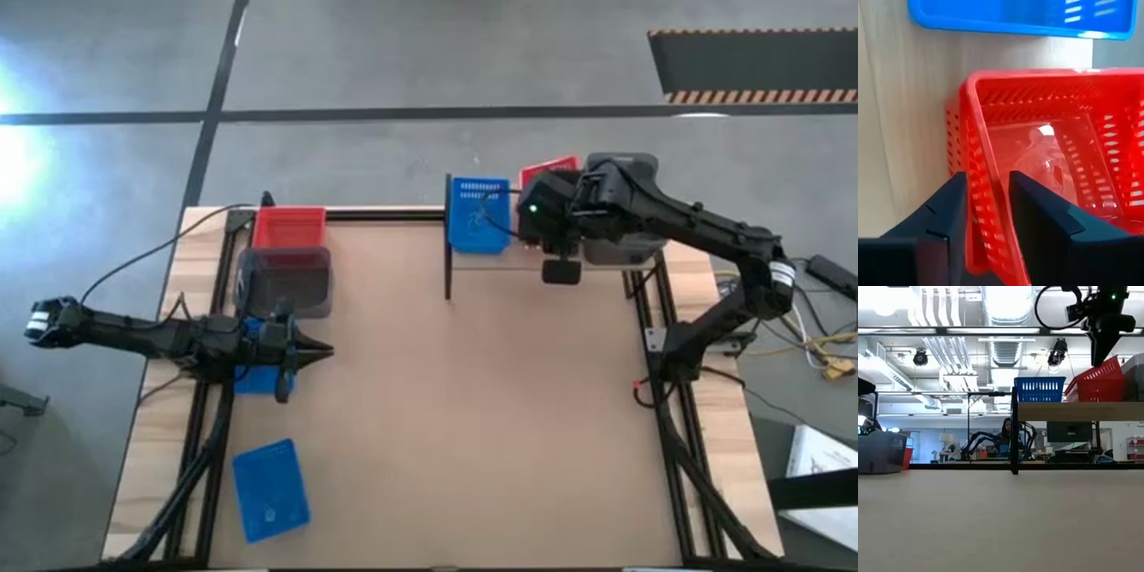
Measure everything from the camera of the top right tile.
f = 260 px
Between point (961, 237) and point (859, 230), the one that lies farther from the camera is point (859, 230).
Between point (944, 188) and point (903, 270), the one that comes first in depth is point (903, 270).
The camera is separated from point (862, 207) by 0.29 meters.
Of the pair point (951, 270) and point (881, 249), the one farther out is point (951, 270).
